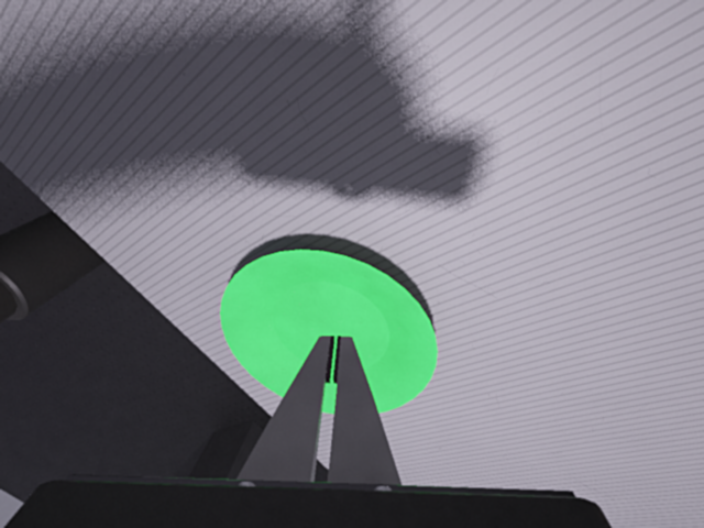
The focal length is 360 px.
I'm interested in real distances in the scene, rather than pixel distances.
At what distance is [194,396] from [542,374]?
175.0 centimetres

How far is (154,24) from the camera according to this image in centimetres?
23.5

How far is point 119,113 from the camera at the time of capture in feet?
0.90

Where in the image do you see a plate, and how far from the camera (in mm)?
[328, 303], 329 mm

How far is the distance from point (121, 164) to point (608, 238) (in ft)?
1.24

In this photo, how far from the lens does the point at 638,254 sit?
25.1 cm

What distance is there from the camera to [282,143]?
26.1 centimetres

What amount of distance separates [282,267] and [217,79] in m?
0.14

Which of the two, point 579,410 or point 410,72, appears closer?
point 410,72

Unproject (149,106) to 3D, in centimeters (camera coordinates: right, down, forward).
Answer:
(-15.0, -11.6, 26.6)

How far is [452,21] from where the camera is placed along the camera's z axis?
0.20 metres

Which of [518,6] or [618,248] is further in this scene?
[618,248]

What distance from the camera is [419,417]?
0.40 meters

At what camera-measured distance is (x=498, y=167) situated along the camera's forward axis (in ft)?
0.79

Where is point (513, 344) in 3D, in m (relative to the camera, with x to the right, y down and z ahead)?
(0.141, 0.071, 0.316)

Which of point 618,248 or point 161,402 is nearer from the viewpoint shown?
point 618,248

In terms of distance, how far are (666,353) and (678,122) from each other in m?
0.19

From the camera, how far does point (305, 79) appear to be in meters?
0.23
